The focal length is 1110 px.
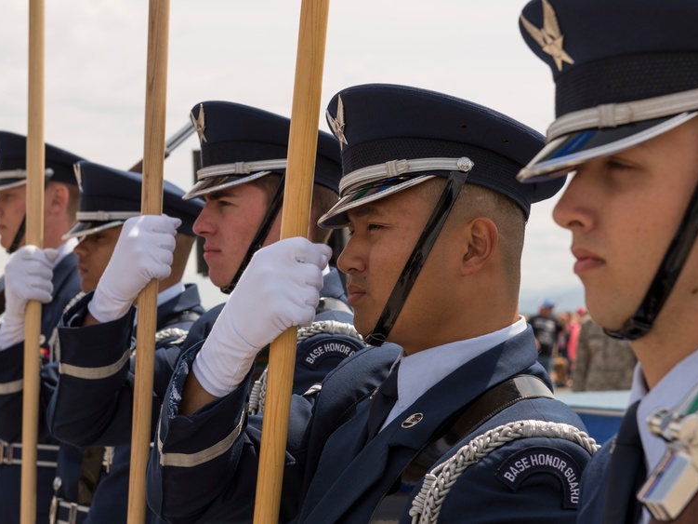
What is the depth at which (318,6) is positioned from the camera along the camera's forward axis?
8.71 ft

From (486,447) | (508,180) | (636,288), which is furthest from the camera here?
(508,180)

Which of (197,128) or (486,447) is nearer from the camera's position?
(486,447)

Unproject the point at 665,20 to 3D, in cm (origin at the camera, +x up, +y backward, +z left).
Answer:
(38, -177, -50)

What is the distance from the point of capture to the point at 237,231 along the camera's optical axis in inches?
147

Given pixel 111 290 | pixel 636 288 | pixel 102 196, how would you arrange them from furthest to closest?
pixel 102 196 → pixel 111 290 → pixel 636 288

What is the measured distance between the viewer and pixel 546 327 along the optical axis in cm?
1683

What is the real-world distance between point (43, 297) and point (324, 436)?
2.05 meters

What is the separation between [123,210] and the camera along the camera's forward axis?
15.9ft

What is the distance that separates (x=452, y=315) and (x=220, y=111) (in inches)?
61.9

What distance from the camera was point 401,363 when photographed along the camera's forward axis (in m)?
2.75

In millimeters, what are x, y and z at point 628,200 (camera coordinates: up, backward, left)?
(96, -1746, -437)

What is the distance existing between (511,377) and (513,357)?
0.20 feet

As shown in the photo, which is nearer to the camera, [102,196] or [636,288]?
[636,288]

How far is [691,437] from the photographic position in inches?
56.5

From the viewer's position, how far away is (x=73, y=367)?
12.5 ft

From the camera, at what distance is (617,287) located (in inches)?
69.7

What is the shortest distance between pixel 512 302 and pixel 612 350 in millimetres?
7385

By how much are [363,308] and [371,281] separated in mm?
71

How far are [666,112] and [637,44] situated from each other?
15cm

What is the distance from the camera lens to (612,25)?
182 centimetres

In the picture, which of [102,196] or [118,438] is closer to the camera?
[118,438]

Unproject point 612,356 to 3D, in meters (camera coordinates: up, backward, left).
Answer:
(-0.83, -9.85, -2.33)
